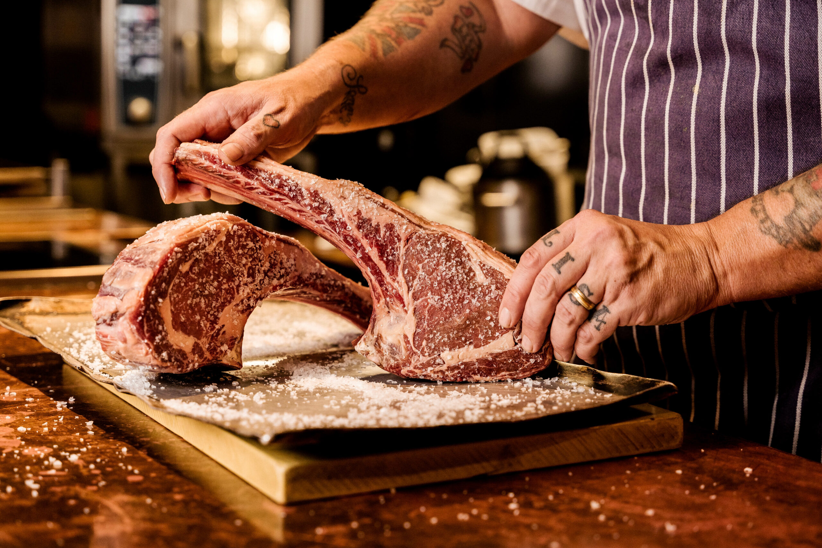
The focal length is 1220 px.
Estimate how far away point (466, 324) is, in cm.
104.2
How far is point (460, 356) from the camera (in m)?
1.034
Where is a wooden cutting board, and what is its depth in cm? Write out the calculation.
Position in the image: (414, 450)
Edges: (84, 396), (680, 440)
Size in the image = sqrt((680 - 84)^2 + (440 - 396)^2) = 598 px
Actual size: about 43.1 cm
Depth = focal length * actual size / size in the image = 1220 * 43.1 / 598 = 87.9 cm
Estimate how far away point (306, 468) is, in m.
0.833
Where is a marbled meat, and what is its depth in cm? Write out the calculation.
Position in the image: (395, 265)
Edges: (197, 140), (536, 370)
Size in the image = sqrt((536 - 197)^2 + (370 - 140)^2) = 410 px
Actual size: about 35.5 cm
Depth = focal length * actual size / size in the image = 1220 * 35.5 / 410 = 105.6 cm
